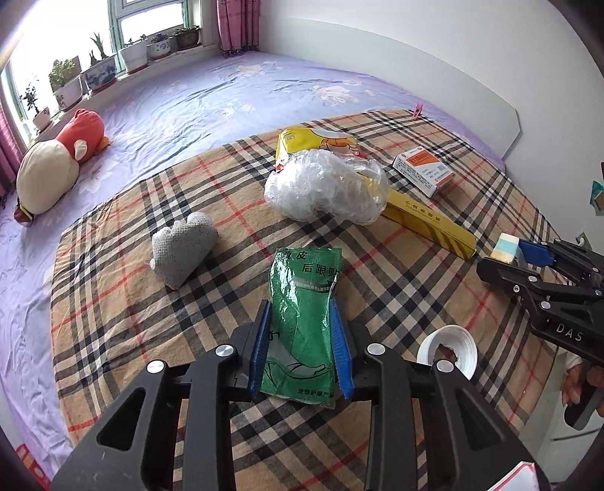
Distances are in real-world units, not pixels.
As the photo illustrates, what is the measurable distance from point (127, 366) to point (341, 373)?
128mm

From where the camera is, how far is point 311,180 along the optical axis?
140 mm

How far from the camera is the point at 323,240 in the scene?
15.7 centimetres

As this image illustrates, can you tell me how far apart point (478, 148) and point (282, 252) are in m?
1.094

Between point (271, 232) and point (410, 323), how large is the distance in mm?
109

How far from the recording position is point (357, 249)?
0.503 feet

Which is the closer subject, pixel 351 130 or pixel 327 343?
pixel 327 343

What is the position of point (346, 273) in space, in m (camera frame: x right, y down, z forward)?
(0.028, 0.015, 0.142)

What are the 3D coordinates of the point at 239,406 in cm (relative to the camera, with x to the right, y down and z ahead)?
(-3.1, 8.1, 9.7)

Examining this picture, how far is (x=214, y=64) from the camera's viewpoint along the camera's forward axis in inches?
42.80

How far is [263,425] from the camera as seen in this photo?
0.300 feet

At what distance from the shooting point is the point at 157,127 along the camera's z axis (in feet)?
2.288

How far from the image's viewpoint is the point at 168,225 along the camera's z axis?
0.164 metres

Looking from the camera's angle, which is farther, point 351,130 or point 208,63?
point 208,63

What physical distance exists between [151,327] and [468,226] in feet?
0.855

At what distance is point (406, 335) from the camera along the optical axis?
0.120m

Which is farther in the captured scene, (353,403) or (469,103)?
(469,103)
